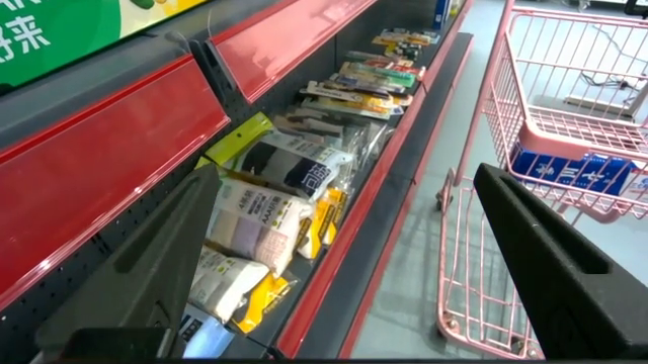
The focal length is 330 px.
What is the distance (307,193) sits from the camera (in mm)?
550

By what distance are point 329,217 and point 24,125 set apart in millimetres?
474

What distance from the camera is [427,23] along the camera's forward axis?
1330 mm

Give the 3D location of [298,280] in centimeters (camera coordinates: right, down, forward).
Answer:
(-4.6, 14.7, 53.1)

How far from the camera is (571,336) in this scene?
0.080 m

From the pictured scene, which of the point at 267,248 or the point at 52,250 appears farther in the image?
the point at 267,248

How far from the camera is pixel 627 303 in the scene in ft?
0.239

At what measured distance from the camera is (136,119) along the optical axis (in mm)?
147

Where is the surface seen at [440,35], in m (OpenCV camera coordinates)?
(0.424, -0.569, 1.250)

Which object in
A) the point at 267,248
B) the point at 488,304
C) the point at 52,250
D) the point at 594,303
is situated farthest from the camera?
the point at 488,304

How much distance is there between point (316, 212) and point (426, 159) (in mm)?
882

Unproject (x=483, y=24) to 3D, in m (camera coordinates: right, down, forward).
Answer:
(1.176, -1.234, 2.524)

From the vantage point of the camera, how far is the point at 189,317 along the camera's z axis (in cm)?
44.4

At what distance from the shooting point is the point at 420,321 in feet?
3.270

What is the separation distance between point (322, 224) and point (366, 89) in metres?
0.487

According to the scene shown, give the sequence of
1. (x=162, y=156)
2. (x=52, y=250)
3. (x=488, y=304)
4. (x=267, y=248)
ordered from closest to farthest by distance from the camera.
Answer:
1. (x=52, y=250)
2. (x=162, y=156)
3. (x=267, y=248)
4. (x=488, y=304)

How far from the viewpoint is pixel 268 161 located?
59.9 cm

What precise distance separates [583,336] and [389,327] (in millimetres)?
987

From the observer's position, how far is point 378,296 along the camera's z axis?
3.426 feet

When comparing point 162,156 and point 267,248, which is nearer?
point 162,156

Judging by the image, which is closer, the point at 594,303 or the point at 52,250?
the point at 594,303

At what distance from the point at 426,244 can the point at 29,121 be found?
1.173 m

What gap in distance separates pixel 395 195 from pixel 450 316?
1.383ft
